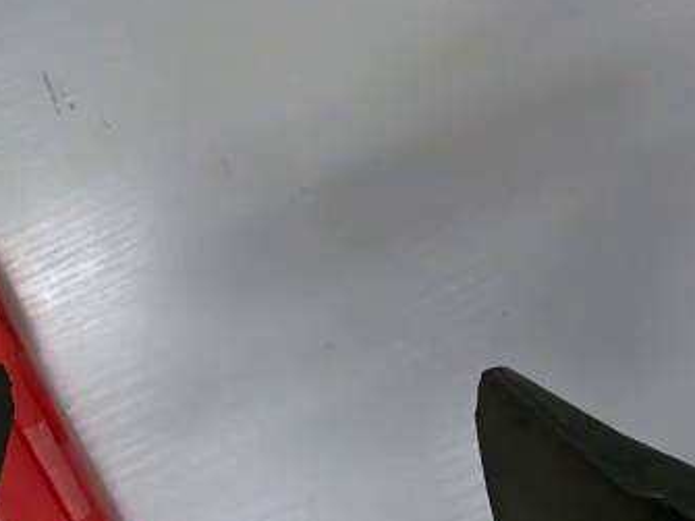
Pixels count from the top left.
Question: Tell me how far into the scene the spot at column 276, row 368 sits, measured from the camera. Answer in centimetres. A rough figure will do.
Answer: 25 centimetres.

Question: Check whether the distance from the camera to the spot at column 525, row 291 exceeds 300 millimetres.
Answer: Nope.

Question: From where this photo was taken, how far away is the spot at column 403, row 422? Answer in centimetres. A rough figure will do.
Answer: 25 centimetres.

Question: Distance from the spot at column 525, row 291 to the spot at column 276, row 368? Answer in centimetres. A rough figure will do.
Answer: 8 centimetres.

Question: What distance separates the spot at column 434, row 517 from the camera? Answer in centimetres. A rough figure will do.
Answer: 25 centimetres.

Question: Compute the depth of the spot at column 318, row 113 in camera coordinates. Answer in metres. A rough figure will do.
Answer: 0.24 metres.

